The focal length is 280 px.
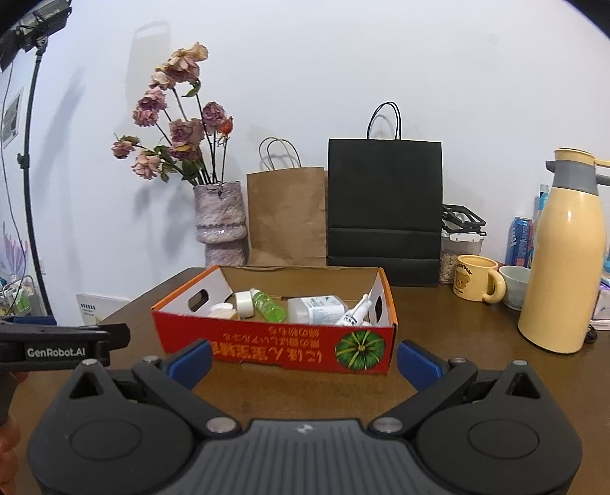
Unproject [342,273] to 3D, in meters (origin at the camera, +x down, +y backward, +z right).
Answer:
(-0.002, -0.526, 0.066)

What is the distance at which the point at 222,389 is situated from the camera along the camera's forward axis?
308 mm

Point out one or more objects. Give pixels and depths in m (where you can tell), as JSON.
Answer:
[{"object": "tall cream thermos", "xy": [562, 259]}, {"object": "bowl", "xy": [515, 280], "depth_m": 0.434}, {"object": "yellow mug", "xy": [477, 284], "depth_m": 0.500}]

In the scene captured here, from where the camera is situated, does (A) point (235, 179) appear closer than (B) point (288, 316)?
No

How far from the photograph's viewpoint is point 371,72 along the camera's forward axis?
0.57 metres

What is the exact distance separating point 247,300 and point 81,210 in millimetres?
986

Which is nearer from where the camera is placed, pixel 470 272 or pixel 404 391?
pixel 404 391

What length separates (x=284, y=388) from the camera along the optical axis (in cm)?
31.2

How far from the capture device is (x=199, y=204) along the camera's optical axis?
0.64 metres

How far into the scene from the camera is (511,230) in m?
0.63

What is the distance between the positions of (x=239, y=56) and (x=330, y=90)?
11.56 inches

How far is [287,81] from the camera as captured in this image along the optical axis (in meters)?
0.62

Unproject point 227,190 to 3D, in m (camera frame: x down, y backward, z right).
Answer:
(-0.202, -0.636, -0.188)

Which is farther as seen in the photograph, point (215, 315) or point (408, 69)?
point (408, 69)

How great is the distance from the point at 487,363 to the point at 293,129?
26.24 inches

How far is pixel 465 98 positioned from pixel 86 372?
2.751 feet

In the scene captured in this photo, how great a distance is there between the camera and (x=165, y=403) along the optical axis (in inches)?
2.44

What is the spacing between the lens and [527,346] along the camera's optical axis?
337 millimetres
